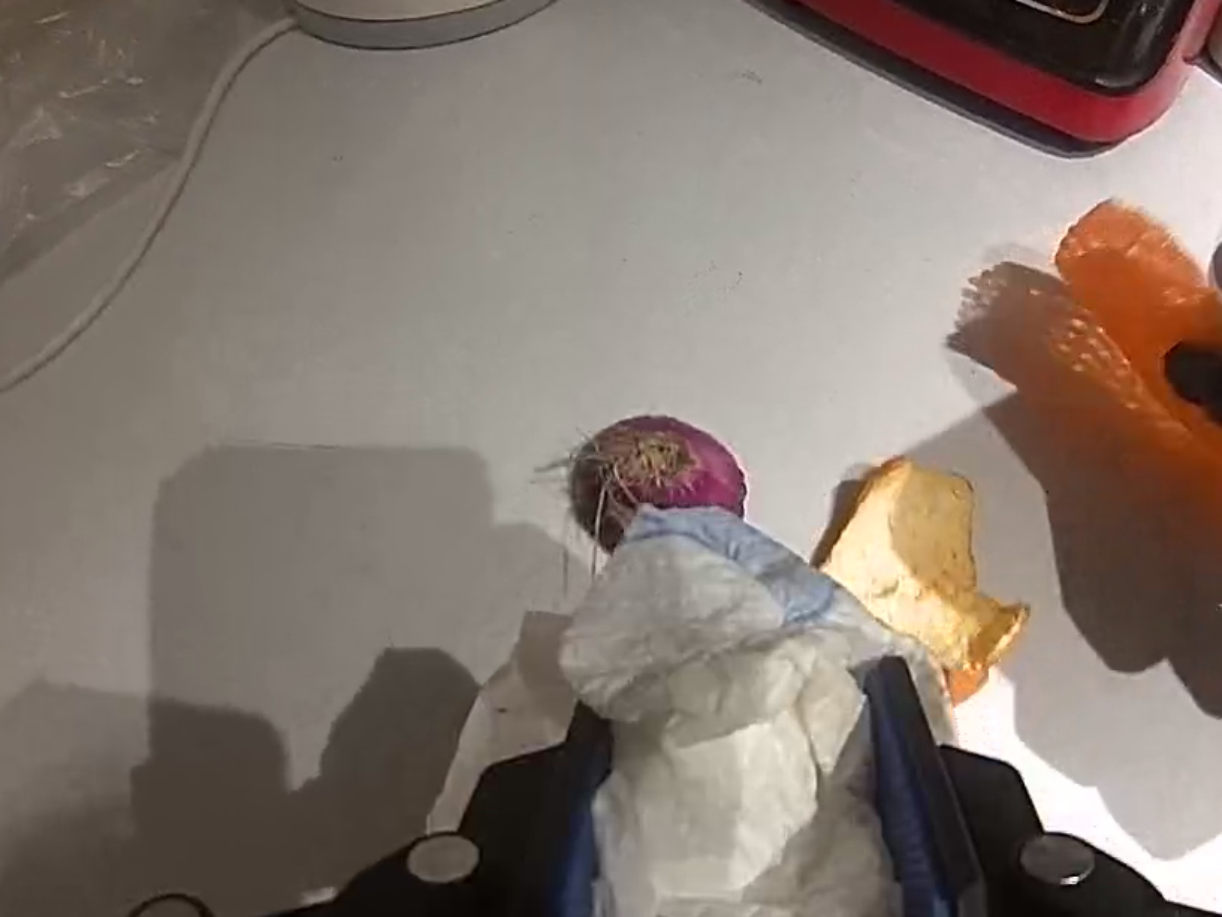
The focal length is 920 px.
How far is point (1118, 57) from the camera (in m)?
0.314
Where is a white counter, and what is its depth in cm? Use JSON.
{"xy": [403, 305], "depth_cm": 28.1}
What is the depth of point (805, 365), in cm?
28.8
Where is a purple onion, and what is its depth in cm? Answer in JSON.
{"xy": [657, 462], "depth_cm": 24.1}
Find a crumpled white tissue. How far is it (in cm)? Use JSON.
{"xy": [747, 844], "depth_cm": 9.0}
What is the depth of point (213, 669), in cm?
21.8
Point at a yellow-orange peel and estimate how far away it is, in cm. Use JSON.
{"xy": [919, 560], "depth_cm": 24.6}
